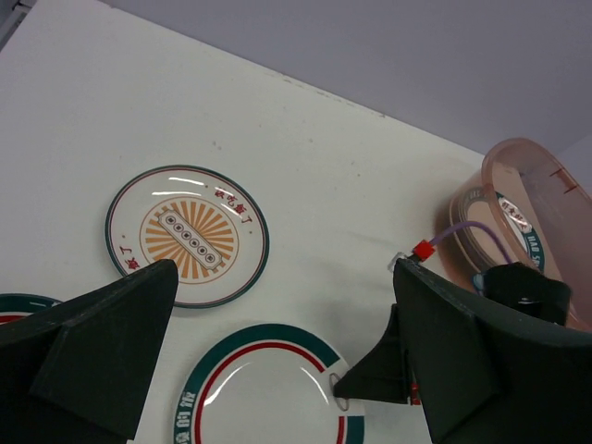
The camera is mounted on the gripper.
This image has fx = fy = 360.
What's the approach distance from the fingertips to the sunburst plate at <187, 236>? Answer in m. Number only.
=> 0.20
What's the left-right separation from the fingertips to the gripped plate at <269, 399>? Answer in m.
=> left by 0.03
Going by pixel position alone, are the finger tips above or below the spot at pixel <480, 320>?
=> above
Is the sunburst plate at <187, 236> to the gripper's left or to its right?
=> left
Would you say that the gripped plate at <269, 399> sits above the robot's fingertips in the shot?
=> no
